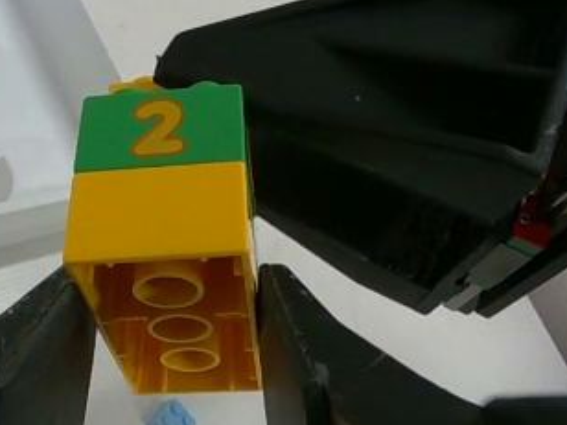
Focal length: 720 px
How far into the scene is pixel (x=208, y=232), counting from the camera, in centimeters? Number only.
11.6

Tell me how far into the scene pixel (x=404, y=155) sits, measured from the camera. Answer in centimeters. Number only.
14.7

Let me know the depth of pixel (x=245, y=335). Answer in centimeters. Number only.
14.4

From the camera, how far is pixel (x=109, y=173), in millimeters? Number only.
123

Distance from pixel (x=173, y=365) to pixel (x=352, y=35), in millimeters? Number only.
81

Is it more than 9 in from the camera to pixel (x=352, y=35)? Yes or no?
No.

